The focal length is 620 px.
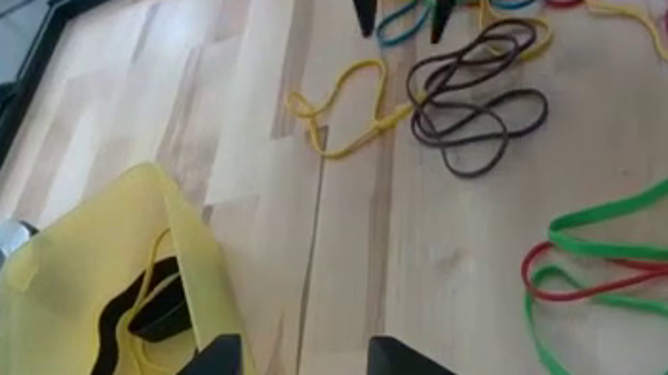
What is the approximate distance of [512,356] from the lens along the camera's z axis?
26.4cm

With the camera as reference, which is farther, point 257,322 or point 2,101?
point 2,101

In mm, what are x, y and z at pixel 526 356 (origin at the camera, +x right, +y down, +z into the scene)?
(79, 71, 262)

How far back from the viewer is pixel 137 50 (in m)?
0.58

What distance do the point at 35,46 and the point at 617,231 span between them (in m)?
0.62

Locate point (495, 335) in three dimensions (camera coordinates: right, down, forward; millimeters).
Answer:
(69, 65, 273)

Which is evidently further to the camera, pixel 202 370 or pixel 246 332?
pixel 246 332

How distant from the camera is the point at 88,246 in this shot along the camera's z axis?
0.37 m

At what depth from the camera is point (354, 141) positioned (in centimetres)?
38.0

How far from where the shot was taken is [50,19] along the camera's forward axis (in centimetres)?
68.3

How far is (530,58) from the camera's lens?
35.9cm

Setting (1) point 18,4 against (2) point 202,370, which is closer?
(2) point 202,370

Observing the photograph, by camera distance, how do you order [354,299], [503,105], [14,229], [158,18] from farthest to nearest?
1. [158,18]
2. [14,229]
3. [503,105]
4. [354,299]

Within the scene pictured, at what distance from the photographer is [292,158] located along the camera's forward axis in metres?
0.40

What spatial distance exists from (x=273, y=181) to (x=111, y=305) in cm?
12.8

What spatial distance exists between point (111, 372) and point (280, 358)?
112mm

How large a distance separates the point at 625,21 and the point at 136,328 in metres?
0.31

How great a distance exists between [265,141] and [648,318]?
0.818ft

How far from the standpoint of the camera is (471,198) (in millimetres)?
320

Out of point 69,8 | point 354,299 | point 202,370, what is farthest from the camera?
point 69,8

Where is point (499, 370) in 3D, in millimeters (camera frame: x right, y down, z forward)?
(69, 77, 263)

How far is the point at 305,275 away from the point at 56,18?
0.52m

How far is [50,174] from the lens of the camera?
1.712 ft
